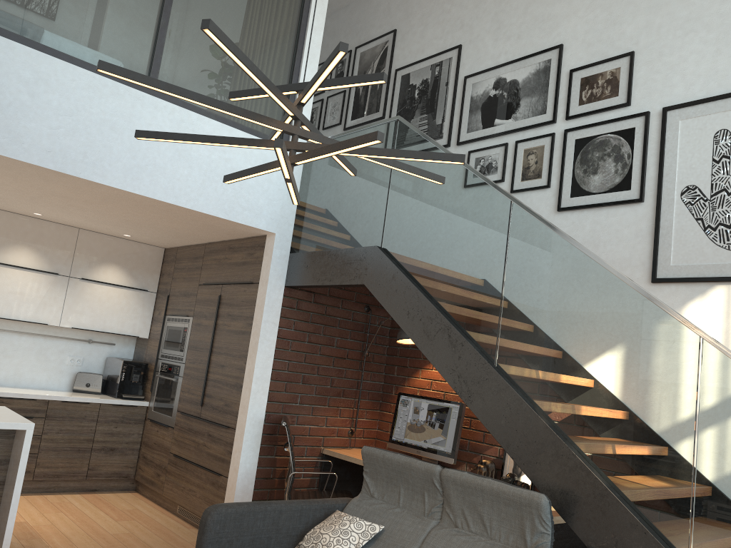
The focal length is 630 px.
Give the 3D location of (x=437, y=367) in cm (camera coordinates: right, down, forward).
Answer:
(42, 55, 369)

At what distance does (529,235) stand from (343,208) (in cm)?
171

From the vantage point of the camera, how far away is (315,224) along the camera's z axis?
4981 millimetres

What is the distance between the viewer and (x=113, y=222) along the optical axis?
5.52 metres

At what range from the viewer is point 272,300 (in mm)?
4981

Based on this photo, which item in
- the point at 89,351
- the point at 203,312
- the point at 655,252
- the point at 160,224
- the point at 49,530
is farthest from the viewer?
the point at 89,351

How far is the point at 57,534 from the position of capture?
4501 millimetres

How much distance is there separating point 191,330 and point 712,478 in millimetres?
4402

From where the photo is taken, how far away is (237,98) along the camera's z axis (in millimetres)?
2171

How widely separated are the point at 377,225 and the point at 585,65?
202 cm

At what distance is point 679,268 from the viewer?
3939 millimetres

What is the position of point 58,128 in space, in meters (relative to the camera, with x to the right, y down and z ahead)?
(-1.93, -0.92, 3.97)

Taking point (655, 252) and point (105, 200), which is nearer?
point (655, 252)

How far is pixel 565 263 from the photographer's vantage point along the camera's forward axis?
3.24 metres

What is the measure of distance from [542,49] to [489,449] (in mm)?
3193

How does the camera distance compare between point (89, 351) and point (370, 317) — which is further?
point (89, 351)

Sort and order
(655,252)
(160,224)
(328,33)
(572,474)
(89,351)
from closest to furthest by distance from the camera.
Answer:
(572,474) → (655,252) → (160,224) → (89,351) → (328,33)

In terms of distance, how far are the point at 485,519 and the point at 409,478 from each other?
1.77 feet

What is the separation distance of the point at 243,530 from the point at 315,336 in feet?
7.01

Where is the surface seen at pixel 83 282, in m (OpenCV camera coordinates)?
(-2.69, 0.08, 6.04)

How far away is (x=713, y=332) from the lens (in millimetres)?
3736

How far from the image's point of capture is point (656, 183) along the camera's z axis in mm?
4178

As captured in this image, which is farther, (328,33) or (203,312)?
(328,33)
